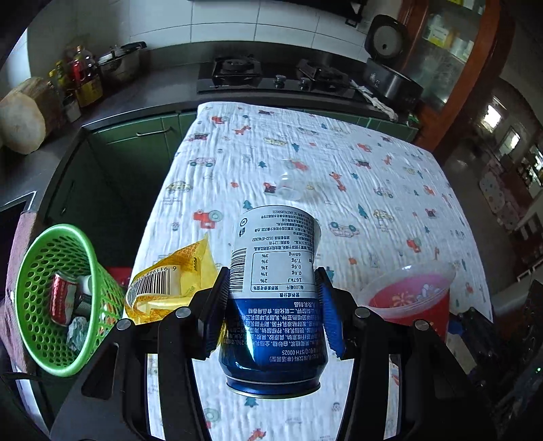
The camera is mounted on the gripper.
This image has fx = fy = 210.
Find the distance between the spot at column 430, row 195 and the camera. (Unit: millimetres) Its depth is about 447 millimetres.
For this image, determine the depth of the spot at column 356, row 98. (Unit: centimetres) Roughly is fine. 78 centimetres, roughly.
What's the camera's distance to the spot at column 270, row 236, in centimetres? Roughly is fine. 11 centimetres, roughly.
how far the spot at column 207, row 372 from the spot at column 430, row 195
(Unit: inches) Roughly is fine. Roughly 24 inches in a straight line.
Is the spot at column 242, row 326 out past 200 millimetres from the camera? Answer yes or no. No
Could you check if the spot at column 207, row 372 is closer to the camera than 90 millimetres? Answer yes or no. No
